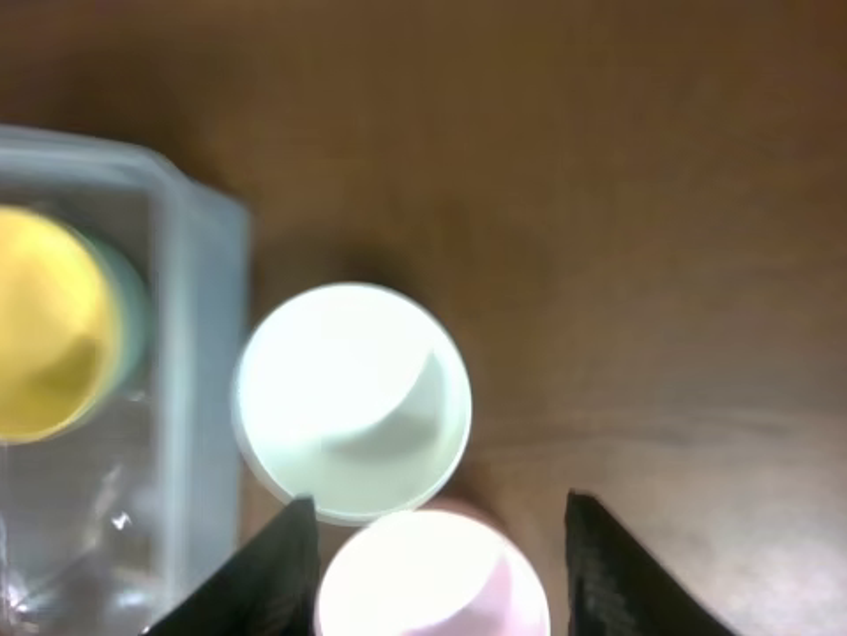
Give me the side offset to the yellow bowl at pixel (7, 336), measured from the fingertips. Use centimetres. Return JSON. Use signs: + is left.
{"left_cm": 25.0}

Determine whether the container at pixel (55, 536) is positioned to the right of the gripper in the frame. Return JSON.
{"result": false}

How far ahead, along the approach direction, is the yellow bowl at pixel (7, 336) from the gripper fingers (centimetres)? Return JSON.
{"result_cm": 22.5}

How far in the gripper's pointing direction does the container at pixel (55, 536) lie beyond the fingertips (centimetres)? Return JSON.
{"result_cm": 21.1}

